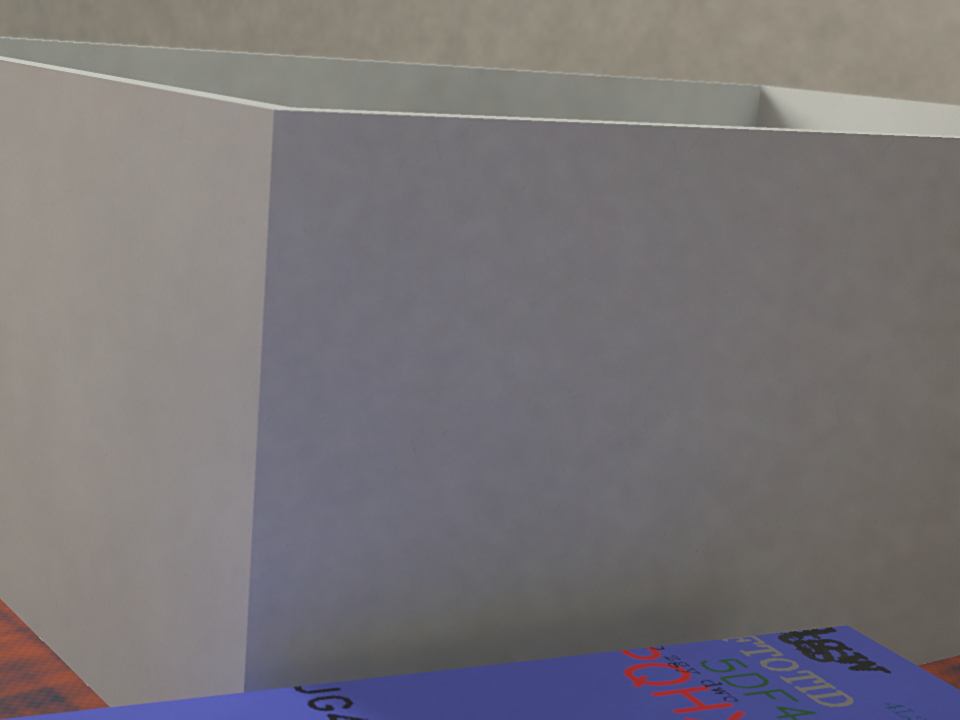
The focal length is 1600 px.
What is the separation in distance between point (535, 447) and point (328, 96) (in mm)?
320

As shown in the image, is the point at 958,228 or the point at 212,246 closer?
the point at 212,246

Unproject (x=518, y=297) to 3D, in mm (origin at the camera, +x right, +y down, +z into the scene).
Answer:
(7, -11, 278)

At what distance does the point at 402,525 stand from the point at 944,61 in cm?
301.6

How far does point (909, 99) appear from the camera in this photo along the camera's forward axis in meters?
3.134

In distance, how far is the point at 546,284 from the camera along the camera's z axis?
11.06 inches

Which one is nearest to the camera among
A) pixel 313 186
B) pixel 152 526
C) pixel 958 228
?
pixel 313 186

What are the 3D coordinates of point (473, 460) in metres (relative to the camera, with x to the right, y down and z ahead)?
(-0.001, 0.018, 0.280)

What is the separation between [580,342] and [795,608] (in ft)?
0.291

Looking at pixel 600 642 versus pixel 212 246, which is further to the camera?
pixel 600 642

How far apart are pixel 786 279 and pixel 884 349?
0.116 feet

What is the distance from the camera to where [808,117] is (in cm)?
68.0

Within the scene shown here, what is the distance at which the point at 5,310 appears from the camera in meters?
0.349

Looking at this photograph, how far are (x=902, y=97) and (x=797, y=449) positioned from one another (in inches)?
116.73

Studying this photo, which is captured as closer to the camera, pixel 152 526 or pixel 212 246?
pixel 212 246

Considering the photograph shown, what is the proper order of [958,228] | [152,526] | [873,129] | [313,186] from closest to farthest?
[313,186]
[152,526]
[958,228]
[873,129]

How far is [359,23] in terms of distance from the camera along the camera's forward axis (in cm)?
391.4

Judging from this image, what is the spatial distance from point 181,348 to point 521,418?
0.199 feet

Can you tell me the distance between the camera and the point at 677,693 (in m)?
0.264

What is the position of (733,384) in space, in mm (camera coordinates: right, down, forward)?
(50, 5, 313)

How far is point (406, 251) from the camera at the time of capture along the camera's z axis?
0.862 ft

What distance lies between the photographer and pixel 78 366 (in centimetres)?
31.5

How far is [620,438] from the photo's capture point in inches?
11.76
